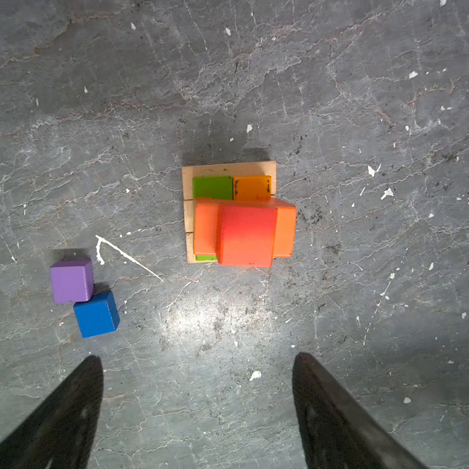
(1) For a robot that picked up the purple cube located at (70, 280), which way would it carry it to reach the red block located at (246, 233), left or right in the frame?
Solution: Right
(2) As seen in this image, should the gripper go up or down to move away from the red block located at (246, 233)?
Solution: Down
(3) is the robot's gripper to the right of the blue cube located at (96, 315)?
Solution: Yep
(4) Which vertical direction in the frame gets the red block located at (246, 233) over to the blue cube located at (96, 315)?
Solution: Down
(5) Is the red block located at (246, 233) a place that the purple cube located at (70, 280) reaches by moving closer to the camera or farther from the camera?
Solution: Closer
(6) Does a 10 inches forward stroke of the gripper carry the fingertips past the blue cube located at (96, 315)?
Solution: Yep
